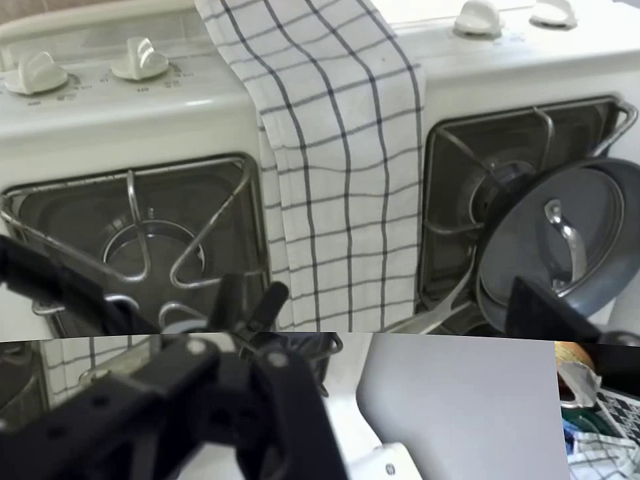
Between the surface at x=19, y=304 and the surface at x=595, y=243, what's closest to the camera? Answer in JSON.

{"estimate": "surface at x=19, y=304"}

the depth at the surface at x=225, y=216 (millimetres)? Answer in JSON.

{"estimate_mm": 460}

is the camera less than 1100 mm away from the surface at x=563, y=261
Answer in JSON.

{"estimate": true}

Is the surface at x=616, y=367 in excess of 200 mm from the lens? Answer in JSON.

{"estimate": false}

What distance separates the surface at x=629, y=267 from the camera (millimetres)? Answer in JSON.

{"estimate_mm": 565}

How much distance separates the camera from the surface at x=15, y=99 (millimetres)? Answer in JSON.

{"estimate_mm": 403}

